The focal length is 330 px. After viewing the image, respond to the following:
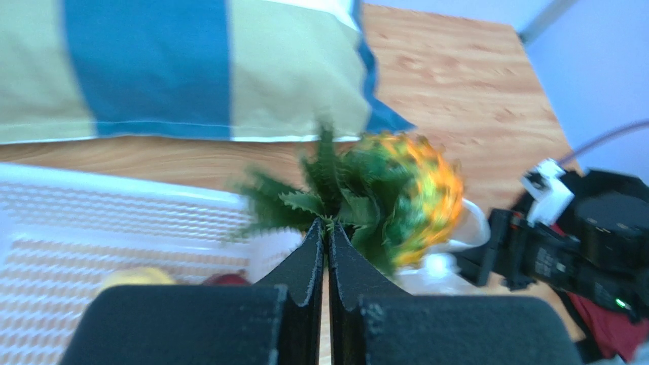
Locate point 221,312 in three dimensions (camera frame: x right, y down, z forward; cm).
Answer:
(-1.1, 1.2, 3.2)

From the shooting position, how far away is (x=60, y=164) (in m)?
0.405

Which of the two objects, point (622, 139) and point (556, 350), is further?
point (622, 139)

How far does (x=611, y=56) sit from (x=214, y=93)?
80.4 centimetres

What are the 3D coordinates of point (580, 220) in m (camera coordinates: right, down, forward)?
(0.241, 0.034, 0.313)

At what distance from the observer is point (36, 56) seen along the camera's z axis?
32.2cm

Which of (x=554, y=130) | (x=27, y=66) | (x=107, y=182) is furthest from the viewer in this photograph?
(x=554, y=130)

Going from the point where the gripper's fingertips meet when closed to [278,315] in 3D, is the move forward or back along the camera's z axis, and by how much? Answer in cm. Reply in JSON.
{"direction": "back", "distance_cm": 11.6}

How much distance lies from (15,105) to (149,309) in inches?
17.91

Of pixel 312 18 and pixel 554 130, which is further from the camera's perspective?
pixel 554 130

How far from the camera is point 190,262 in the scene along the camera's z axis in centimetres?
40.2

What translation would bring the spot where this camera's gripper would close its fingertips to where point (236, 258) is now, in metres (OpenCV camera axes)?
(-0.118, 0.075, 0.271)

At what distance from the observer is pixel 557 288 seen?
1.193 ft

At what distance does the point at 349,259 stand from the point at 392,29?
27.46 inches

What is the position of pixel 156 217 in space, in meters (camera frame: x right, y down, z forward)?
(-0.176, 0.032, 0.335)

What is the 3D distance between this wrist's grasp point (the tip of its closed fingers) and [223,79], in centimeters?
30.8

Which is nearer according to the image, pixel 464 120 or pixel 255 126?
pixel 255 126

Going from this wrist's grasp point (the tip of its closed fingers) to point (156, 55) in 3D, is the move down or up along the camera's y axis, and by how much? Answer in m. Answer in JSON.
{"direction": "up", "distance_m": 0.161}

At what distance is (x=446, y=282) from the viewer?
1.474ft

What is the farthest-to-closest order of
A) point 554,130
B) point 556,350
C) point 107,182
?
point 554,130 > point 107,182 > point 556,350

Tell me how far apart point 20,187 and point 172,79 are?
18.0 cm

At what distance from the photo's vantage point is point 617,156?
66.5 centimetres

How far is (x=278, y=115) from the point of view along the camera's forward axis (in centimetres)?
44.8

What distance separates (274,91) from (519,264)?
0.366 metres

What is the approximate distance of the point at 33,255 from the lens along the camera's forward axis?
35.9cm

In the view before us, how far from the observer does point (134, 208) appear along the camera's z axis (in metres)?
0.312

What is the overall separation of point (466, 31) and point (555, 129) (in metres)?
0.301
